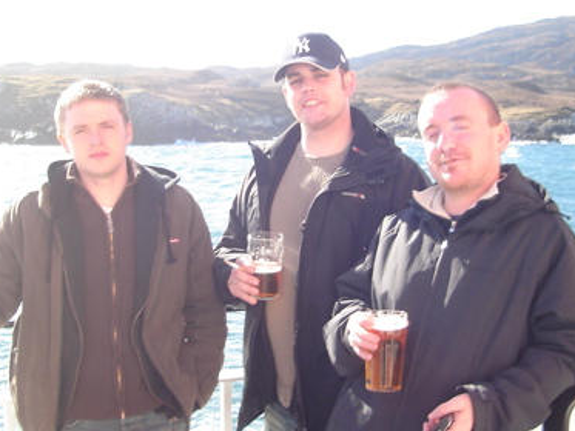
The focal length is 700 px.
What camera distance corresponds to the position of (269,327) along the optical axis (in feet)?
8.22

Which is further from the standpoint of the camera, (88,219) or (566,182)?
(566,182)

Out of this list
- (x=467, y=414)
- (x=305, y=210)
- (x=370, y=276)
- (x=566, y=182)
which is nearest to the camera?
(x=467, y=414)

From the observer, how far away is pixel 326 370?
2349mm

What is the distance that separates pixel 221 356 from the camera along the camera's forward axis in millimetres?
2404

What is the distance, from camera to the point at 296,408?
2.39 meters

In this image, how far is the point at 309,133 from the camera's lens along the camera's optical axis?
2587 mm

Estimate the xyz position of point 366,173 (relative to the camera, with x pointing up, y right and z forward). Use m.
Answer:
(0.14, 0.26, 2.36)

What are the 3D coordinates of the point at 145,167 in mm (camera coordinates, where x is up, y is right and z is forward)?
(172, -499, 2476)

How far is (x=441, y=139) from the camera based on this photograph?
1.91 meters

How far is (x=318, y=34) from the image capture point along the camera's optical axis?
2521 millimetres

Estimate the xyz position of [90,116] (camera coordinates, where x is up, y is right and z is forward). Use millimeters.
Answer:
(320, -635, 2257)

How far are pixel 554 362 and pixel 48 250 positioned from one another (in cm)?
151

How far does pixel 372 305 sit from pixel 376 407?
29 cm

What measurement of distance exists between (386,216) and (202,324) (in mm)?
721

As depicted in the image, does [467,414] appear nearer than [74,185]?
Yes

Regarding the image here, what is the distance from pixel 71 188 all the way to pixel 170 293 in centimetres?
47

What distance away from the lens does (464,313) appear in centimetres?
176

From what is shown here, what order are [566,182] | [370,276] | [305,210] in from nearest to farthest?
1. [370,276]
2. [305,210]
3. [566,182]

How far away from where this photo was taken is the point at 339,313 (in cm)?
204

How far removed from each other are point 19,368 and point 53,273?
31cm

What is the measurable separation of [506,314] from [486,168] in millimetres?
399

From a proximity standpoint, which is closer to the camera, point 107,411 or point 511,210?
point 511,210
